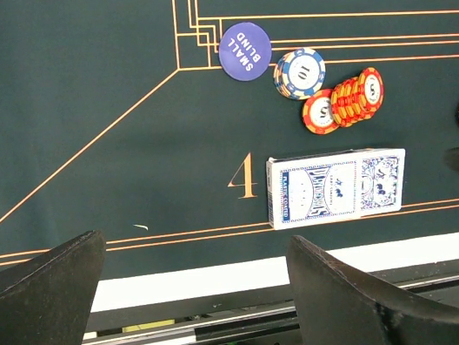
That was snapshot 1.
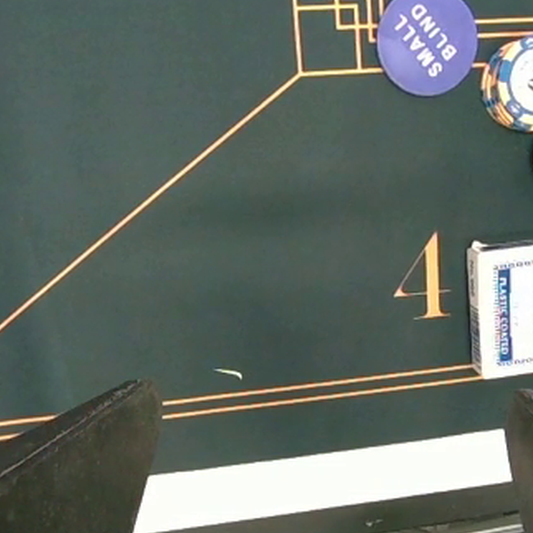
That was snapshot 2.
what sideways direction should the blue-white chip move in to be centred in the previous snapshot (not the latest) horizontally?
left

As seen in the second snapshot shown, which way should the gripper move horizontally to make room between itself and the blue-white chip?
left

